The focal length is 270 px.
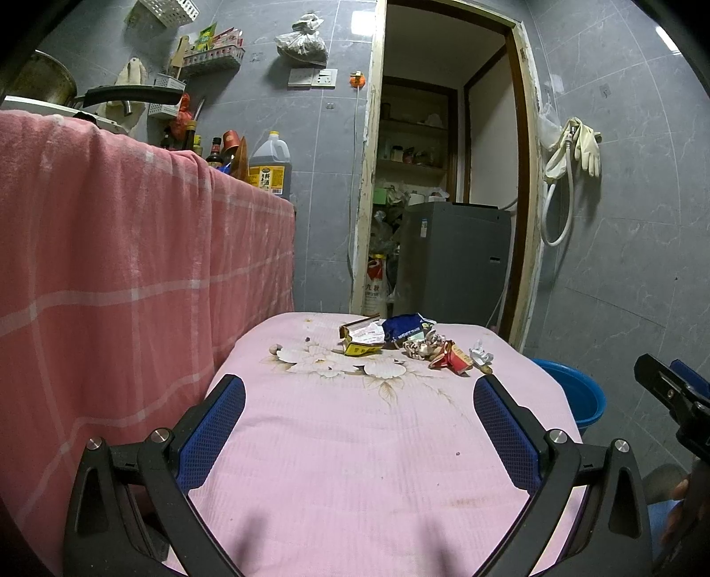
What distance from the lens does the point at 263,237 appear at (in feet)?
1.669

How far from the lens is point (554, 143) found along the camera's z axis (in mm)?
726

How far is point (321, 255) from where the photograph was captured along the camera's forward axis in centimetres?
90.2

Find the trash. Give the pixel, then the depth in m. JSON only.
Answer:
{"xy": [413, 344], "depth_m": 0.380}

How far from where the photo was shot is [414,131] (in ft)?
6.396

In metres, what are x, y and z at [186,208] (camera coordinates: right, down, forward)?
(-0.167, -0.089, 0.219)

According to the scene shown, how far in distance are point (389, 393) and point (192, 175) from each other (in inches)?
12.02

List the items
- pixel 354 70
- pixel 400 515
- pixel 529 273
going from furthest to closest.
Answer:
pixel 529 273 > pixel 354 70 > pixel 400 515

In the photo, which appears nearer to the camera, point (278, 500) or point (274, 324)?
point (278, 500)

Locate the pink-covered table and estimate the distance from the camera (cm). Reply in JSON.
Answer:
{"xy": [355, 466], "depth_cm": 18.2}

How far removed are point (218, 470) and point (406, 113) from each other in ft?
8.195

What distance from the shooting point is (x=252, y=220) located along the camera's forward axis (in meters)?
0.429

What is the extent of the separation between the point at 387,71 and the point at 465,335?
235.3cm

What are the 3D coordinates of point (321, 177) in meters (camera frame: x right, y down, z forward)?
(-0.117, -0.404, 0.837)

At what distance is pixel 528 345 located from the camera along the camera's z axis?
1.036m

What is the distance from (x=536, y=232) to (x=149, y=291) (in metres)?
1.209

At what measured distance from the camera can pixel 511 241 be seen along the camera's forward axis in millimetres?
1325

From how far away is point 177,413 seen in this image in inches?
8.69

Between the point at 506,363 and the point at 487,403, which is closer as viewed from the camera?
the point at 487,403
